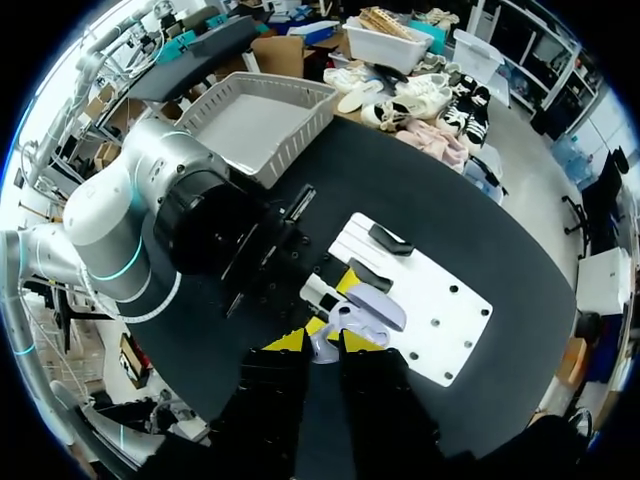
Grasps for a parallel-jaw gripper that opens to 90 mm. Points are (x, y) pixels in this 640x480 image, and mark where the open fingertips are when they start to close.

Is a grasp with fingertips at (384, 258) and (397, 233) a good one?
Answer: Yes

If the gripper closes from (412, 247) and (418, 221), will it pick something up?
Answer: No

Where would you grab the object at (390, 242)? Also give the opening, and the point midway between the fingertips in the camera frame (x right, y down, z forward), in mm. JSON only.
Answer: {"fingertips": [[380, 255], [395, 232]], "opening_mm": 43, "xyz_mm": [95, -10, 305]}

